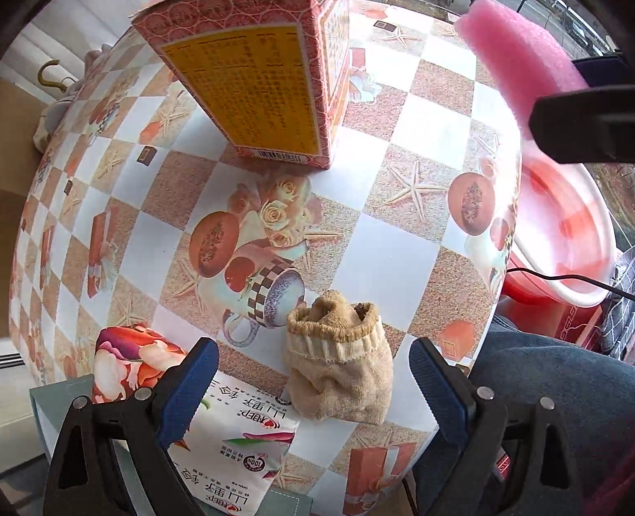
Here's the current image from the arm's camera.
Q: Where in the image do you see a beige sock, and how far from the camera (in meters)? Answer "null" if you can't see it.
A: x=340, y=361, 0.123 meters
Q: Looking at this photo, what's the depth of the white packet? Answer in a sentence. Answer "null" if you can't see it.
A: That's 0.105 meters.
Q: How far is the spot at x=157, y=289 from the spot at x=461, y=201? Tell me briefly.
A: 0.257 meters or so.
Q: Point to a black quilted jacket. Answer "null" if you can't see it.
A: null
